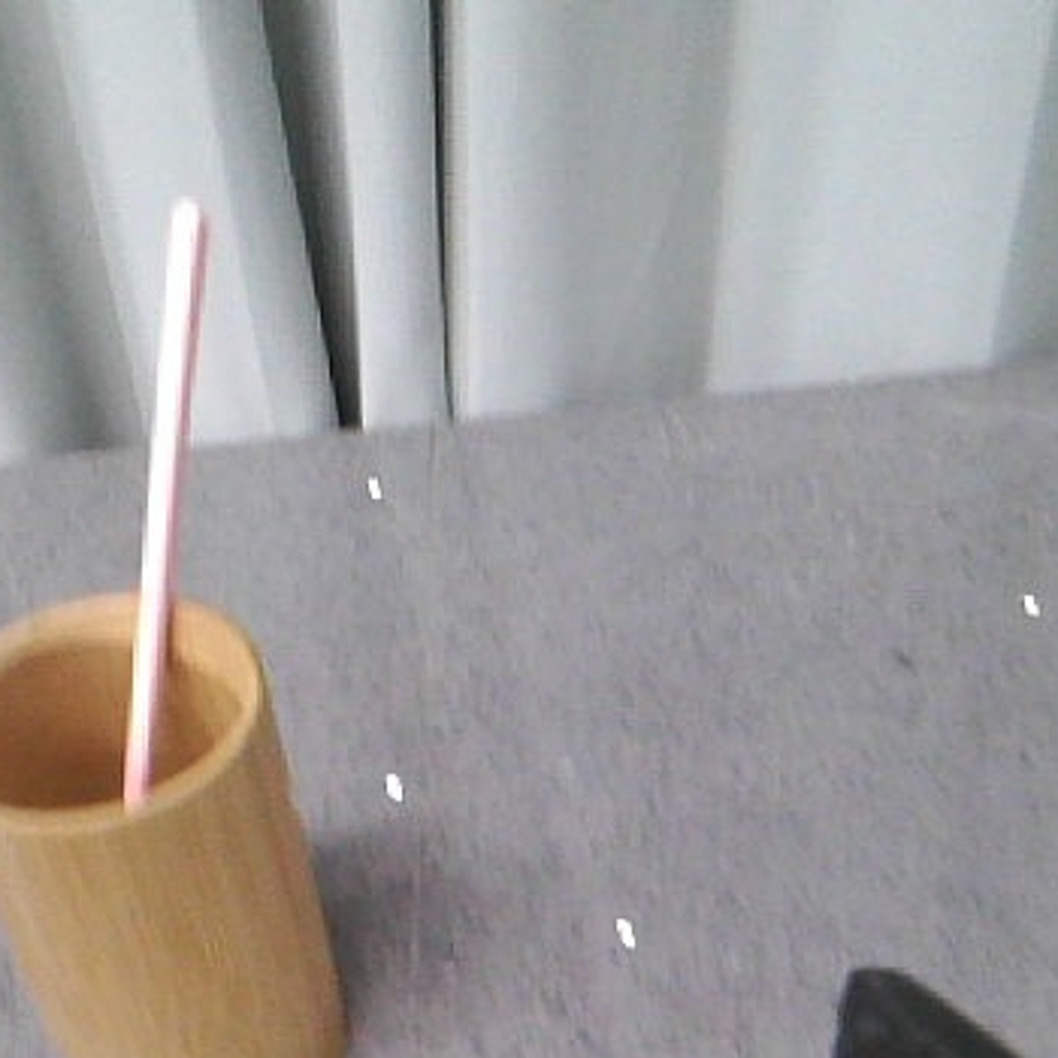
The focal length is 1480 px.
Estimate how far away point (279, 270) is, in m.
0.636
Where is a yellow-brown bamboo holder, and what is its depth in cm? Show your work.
Location: (164, 923)
Edge pixels: (11, 941), (296, 808)
Size in the image = √((296 − 11)² + (941 − 808)²) = 315 px
Real size ≈ 7.3 cm
Distance = focal length × real size ÷ size in the image = 1480 × 7.3 ÷ 315 = 34.3 cm
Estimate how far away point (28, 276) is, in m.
0.668
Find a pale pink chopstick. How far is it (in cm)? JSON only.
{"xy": [185, 228], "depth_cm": 34.0}
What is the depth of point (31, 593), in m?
0.612
